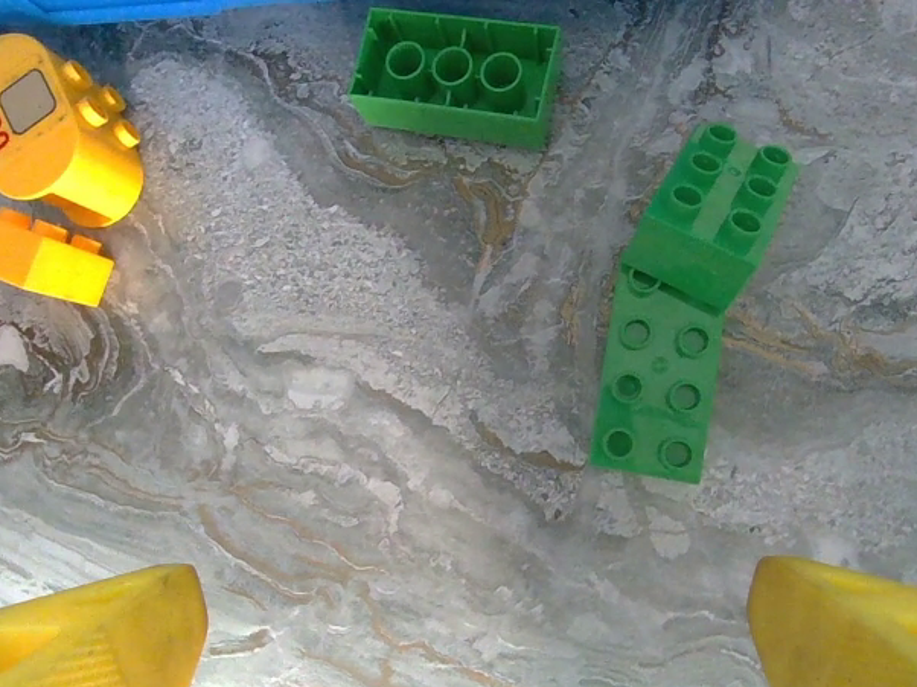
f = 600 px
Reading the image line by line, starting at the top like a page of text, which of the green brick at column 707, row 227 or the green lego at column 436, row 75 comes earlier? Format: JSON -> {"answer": "the green lego"}
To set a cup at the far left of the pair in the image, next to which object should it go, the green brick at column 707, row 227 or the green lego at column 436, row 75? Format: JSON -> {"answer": "the green lego"}
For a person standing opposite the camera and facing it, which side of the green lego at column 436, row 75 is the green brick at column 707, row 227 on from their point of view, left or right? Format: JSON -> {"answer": "left"}
